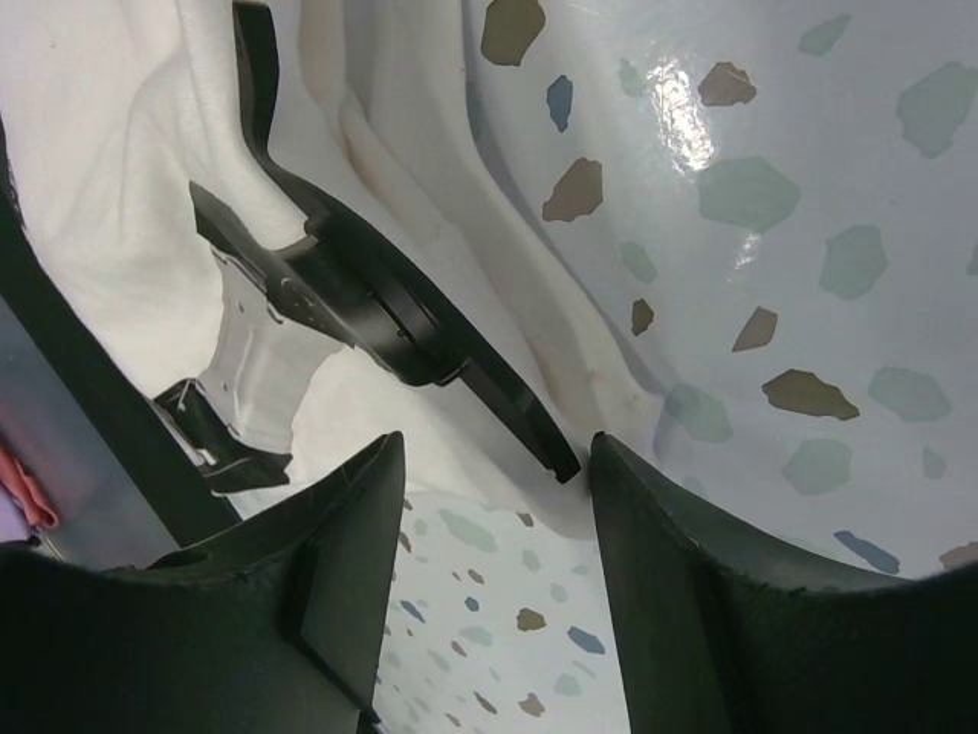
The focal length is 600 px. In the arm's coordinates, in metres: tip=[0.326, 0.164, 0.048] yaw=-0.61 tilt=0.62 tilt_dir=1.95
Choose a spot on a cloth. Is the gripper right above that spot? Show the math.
Cloth: at (119, 90)
Where the gripper would land: (495, 448)
Error right in the picture ≈ -0.131 m
Error up in the picture ≈ 0.073 m
Picture right, in the arm's axes = (cos(yaw), sin(yaw)) = (cos(-0.61), sin(-0.61)) = (0.820, -0.573)
Picture up, in the arm's axes = (-sin(yaw), cos(yaw)) = (0.573, 0.820)
Move = error right · picture right + error up · picture up = -0.131 · (0.820, -0.573) + 0.073 · (0.573, 0.820) = (-0.066, 0.135) m
Target = tip + move = (0.326, 0.164) + (-0.066, 0.135) = (0.260, 0.299) m
Distance to move = √((-0.066)² + 0.135²) = 0.150 m
Lined up (within 0.02 m)? 0.150 ≥ 0.02, so no
